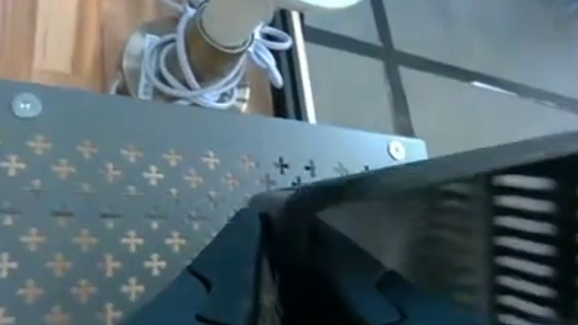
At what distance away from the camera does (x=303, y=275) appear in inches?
3.37

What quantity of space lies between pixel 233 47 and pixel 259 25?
0.03 meters

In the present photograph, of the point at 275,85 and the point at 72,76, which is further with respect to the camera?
the point at 275,85

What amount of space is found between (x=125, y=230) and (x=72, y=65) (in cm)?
19.6

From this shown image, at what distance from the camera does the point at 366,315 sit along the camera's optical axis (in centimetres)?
6.4

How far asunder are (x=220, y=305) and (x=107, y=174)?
11.2cm

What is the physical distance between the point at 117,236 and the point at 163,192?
0.076ft

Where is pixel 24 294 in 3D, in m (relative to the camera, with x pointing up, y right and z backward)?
(-0.040, -0.079, -0.135)

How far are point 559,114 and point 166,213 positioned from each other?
8.652ft

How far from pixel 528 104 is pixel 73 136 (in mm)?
2462

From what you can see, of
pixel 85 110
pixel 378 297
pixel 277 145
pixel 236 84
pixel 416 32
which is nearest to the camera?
pixel 378 297

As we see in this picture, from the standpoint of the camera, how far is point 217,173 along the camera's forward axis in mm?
185

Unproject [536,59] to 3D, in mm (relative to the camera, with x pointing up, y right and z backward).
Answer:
(519, 1229, -2506)

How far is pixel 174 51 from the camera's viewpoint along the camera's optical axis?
31.2 centimetres

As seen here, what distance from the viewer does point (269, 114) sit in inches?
15.21

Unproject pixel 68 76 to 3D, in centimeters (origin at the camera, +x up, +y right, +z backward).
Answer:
(5.7, -14.8, -30.2)

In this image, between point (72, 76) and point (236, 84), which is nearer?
point (72, 76)

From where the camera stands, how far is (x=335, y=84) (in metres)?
1.66

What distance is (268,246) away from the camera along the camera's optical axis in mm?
94

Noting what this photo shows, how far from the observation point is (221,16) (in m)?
0.26

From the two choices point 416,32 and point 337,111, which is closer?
point 337,111

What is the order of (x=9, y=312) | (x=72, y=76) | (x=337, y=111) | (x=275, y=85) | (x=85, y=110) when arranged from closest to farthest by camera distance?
1. (x=9, y=312)
2. (x=85, y=110)
3. (x=72, y=76)
4. (x=275, y=85)
5. (x=337, y=111)

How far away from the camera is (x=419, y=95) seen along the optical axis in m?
1.89
